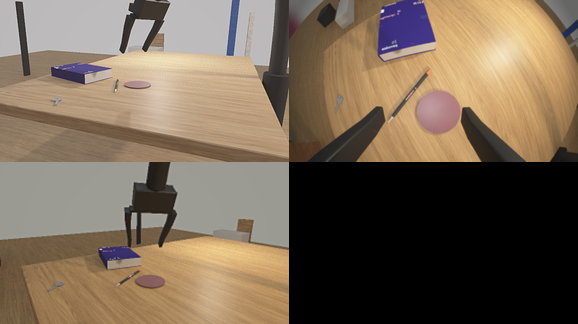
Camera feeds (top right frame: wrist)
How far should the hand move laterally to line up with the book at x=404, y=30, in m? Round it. Estimate: 0.05 m left.
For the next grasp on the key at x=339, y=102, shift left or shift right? For the key at x=339, y=102, it's left.
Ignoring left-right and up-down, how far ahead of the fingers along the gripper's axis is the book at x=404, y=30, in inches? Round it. 6 in.
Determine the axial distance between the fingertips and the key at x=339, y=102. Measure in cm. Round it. About 11 cm.
